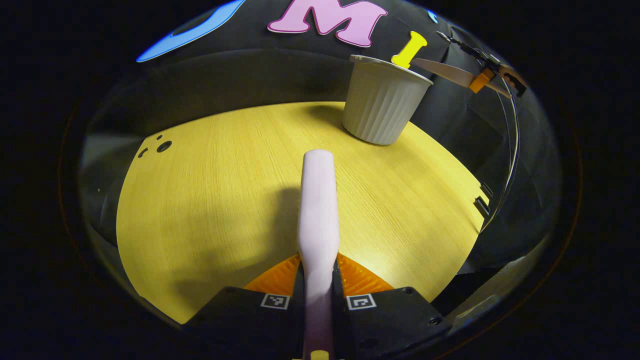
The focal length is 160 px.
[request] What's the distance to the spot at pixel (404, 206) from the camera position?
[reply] Roughly 9.8 inches.
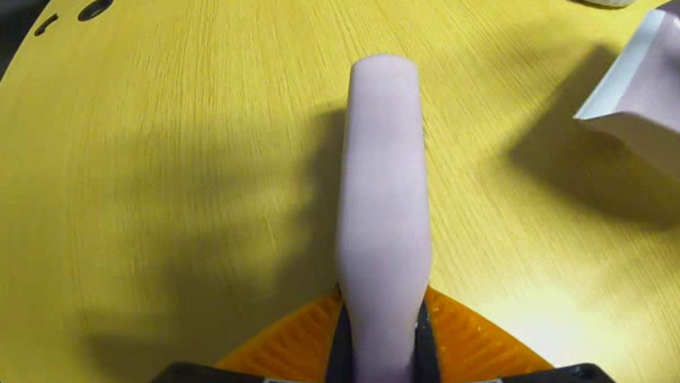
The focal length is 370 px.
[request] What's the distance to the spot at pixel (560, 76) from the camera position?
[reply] Roughly 8.7 inches.
